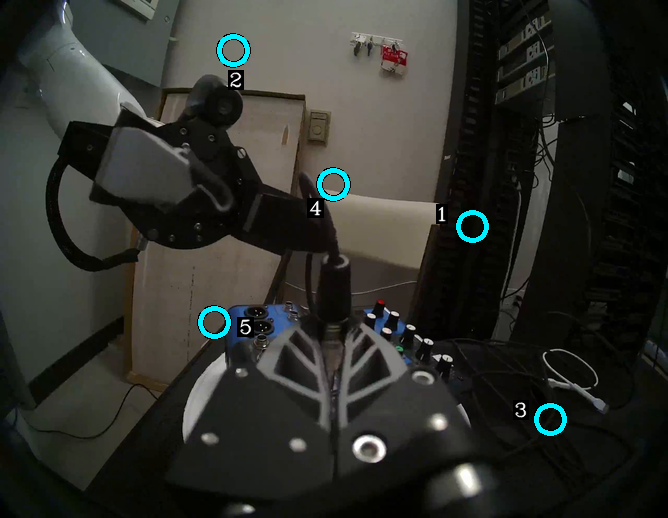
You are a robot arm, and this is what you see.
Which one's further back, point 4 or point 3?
That would be point 4.
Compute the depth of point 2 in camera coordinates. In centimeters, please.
Depth: 95.5 cm.
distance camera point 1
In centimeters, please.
I'd estimate 97.7 cm.
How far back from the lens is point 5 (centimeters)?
The depth is 96.4 cm.
